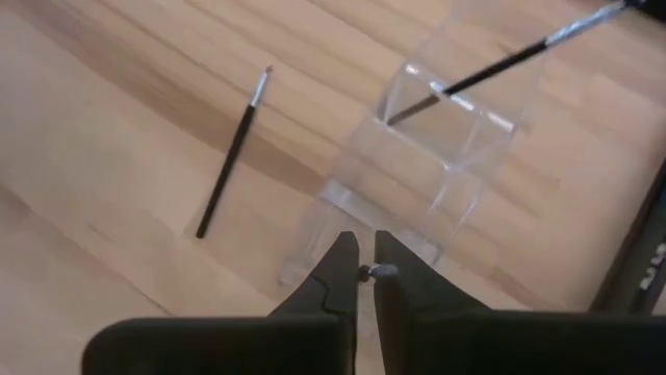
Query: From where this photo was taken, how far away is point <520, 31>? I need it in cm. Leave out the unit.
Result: 26.5
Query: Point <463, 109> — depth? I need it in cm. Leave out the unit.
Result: 25.4
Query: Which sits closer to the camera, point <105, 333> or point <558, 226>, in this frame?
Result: point <105, 333>
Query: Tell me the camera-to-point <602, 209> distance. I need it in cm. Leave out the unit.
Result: 23.9
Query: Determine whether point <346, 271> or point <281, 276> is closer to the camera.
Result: point <346, 271>
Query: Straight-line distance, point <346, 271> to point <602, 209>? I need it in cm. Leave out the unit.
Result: 25.1
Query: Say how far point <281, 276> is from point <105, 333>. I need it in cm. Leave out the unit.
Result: 20.8
